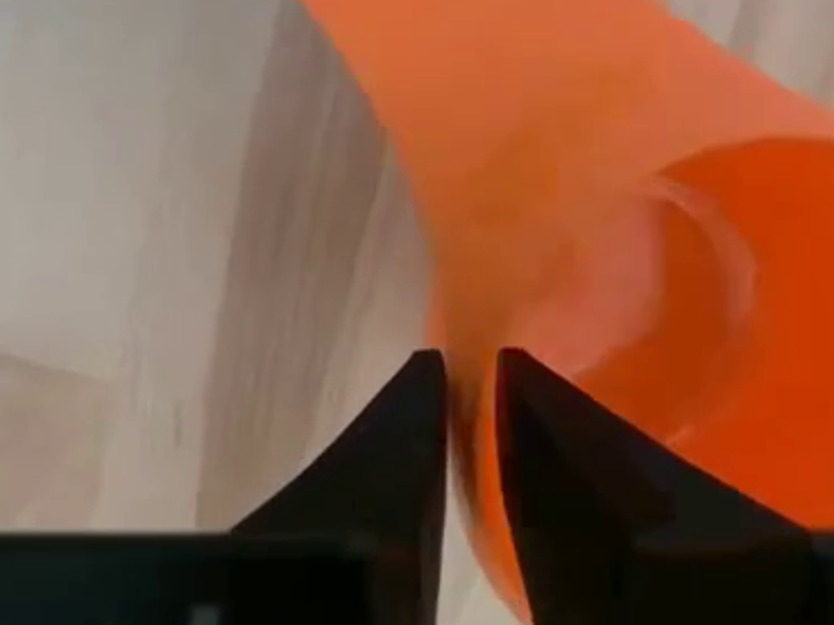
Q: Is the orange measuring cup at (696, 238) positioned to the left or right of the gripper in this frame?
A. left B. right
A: B. right
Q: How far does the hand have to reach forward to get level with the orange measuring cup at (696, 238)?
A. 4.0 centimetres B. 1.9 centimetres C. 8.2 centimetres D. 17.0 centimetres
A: A. 4.0 centimetres
